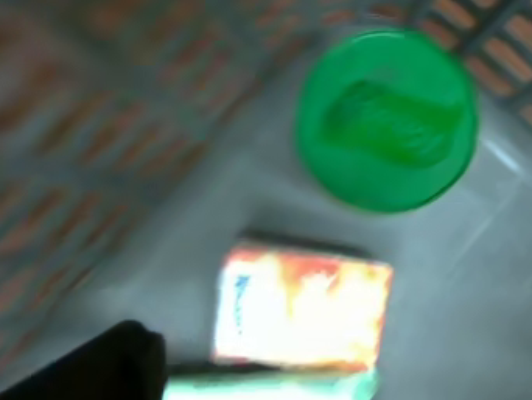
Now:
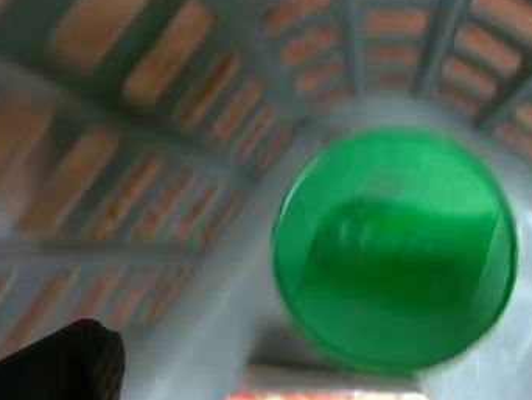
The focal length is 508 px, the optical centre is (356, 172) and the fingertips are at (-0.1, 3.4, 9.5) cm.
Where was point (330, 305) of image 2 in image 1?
[336, 156]
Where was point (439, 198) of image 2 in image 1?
[426, 88]
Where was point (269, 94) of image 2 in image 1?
[299, 0]
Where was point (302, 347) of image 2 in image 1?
[289, 224]
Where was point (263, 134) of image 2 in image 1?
[284, 38]
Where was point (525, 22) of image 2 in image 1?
out of view
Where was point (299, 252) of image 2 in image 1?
[316, 116]
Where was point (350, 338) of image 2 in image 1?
[349, 185]
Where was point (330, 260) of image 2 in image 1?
[338, 125]
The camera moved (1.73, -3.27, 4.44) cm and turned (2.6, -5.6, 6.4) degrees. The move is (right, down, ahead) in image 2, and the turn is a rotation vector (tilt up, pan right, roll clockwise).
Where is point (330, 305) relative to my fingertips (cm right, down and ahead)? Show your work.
Match in image 1: (336, 156)
Lens distortion: small
With the camera's turn undone = (336, 156) rotated by (-2.6, 5.6, -6.4) degrees = (385, 179)
Shift in y = 179 - 305 = -126 px
Pixels from centre = 179 - 172 = 7 px
Depth = (focal length * move down - pixels from centre * move ahead) / shift = (508 * (-3.27) - 7 * 4.44) / (-126) = (-1661.16 - 31.08) / (-126) = -1692.24 / (-126) = 13.4 cm
Right of the camera = (x - centre x) * depth / focal length = (330 - 356) * 13.4 / 508 = -0.7 cm
Down from the camera = (y - centre y) * depth / focal length = (305 - 172) * 13.4 / 508 = 3.5 cm
Offset = (right, down, depth) - fingertips = (-0.7, 3.5, 13.4) - (-0.1, 3.4, 9.5) = (-0.6, 0.1, 3.9) cm
Between the fingers? no
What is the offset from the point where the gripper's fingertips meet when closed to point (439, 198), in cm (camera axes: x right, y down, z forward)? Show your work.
Match in image 1: (426, 88)
Lens distortion: small
With the camera's turn undone = (426, 88) rotated by (-2.6, 5.6, -6.4) degrees = (468, 100)
Shift in y = 100 - 198 = -98 px
Pixels from centre = 100 - 172 = -72 px
Depth = (focal length * move down - pixels from centre * move ahead) / shift = (508 * (-3.27) - (-72) * 4.44) / (-98) = (-1661.16 - (-319.68)) / (-98) = -1341.48 / (-98) = 13.7 cm
Right of the camera = (x - centre x) * depth / focal length = (439 - 356) * 13.7 / 508 = 2.2 cm
Down from the camera = (y - centre y) * depth / focal length = (198 - 172) * 13.7 / 508 = 0.7 cm
Offset = (right, down, depth) - fingertips = (2.2, 0.7, 13.7) - (-0.1, 3.4, 9.5) = (2.3, -2.7, 4.2) cm
Between the fingers? no
